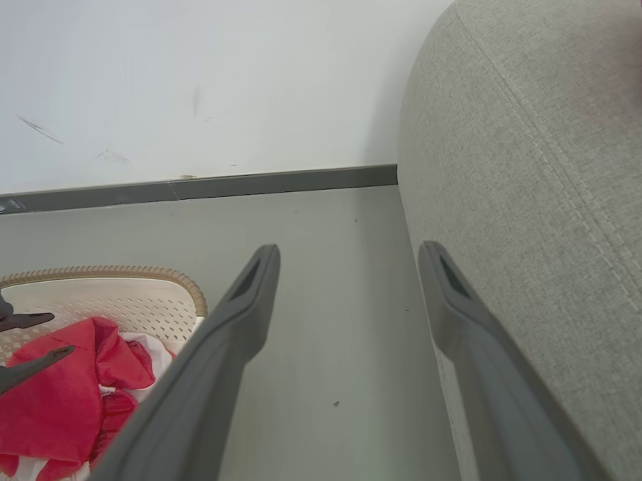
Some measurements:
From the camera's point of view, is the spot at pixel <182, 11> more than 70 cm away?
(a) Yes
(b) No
(b)

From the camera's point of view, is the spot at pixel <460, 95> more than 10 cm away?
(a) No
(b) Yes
(b)

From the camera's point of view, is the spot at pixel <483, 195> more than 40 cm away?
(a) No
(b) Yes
(a)

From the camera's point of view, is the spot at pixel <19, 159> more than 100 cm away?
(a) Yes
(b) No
(b)

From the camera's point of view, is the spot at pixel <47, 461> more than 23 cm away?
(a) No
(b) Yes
(b)

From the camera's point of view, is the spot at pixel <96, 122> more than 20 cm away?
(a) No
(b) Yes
(b)

